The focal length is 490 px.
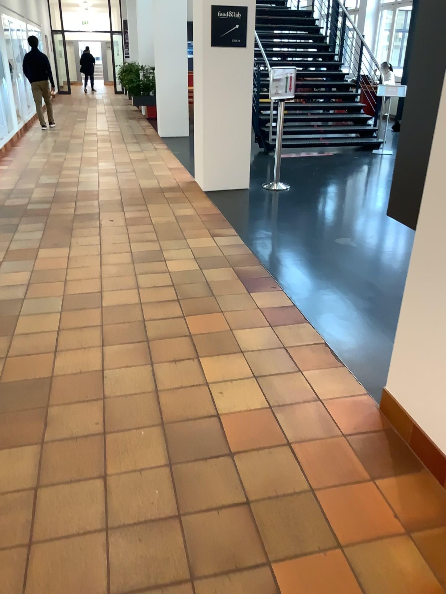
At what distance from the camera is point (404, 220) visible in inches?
77.9

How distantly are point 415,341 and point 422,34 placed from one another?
3.73 feet

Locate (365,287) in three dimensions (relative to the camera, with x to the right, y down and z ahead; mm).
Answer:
(1019, -20, 3525)

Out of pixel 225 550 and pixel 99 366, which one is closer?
pixel 225 550

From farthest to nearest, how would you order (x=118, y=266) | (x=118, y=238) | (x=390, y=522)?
(x=118, y=238)
(x=118, y=266)
(x=390, y=522)

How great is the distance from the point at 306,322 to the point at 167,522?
1.64 metres

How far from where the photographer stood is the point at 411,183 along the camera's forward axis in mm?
1941

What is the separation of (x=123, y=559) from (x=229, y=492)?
1.46 feet

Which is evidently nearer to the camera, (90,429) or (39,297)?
(90,429)

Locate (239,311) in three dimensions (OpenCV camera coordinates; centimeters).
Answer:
(11, 13, 318)

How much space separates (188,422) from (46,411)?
0.66m

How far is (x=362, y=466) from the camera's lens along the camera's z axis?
1.96m

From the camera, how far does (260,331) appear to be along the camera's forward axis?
9.63 ft

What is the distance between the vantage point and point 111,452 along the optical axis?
2.02m

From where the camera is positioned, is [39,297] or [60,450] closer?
[60,450]

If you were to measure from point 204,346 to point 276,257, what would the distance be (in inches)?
58.3

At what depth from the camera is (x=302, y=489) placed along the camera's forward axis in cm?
185

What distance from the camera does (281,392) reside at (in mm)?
2404

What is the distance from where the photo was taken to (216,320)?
3.06 m

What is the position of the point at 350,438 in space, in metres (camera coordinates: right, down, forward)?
(0.55, 0.63, 2.10)

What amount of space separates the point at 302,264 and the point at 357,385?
1.58m

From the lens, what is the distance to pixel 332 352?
2.76 m

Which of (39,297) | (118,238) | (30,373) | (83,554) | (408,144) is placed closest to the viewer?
(83,554)
